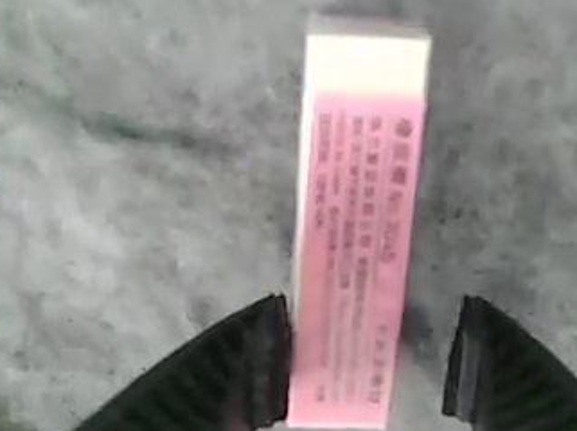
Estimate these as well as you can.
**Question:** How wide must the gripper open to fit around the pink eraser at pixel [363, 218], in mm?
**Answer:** 16 mm

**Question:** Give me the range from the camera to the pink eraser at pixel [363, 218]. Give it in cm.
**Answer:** The pink eraser at pixel [363, 218] sits about 11.6 cm away.

